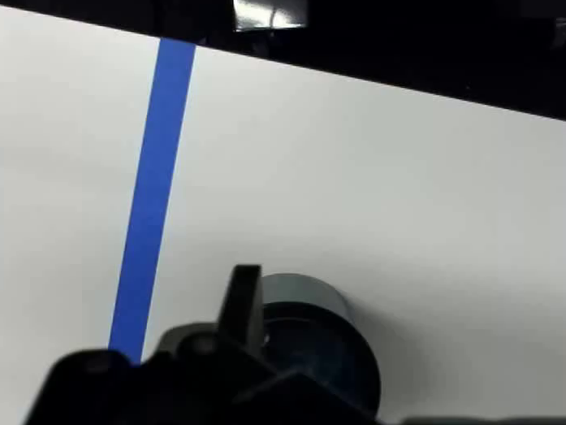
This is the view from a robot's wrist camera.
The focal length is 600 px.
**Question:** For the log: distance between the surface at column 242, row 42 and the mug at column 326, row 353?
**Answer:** Going straight from the surface at column 242, row 42 to the mug at column 326, row 353 covers 106.4 centimeters.

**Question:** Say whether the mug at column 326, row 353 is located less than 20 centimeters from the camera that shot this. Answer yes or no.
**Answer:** no

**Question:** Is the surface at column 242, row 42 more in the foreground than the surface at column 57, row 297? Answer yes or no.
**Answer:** no

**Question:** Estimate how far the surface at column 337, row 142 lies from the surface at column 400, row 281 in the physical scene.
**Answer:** From the surface at column 400, row 281 to the surface at column 337, row 142 it is 10.6 centimeters.

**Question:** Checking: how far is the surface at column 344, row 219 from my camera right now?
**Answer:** Seen from the camera, the surface at column 344, row 219 lies at a depth of 40.8 centimeters.

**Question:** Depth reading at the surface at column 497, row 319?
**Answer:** Looking through the camera, the surface at column 497, row 319 is about 41.4 centimeters away.

